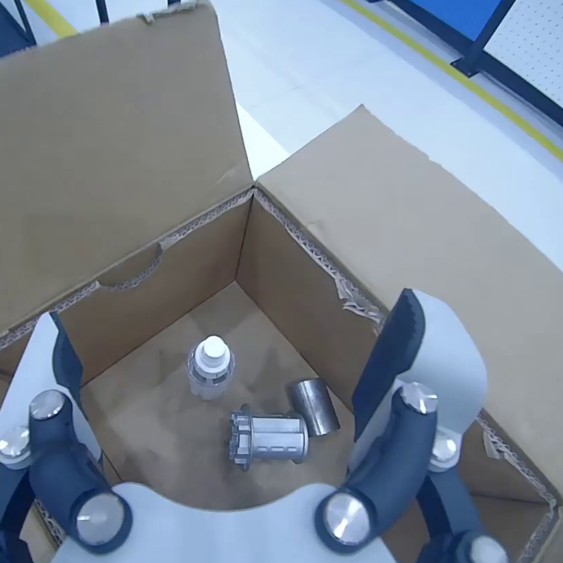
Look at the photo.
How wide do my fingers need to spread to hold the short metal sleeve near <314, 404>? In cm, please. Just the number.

3.6

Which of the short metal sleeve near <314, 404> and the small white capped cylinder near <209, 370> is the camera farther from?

short metal sleeve

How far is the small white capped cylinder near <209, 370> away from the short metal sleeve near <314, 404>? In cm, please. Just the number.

12.7

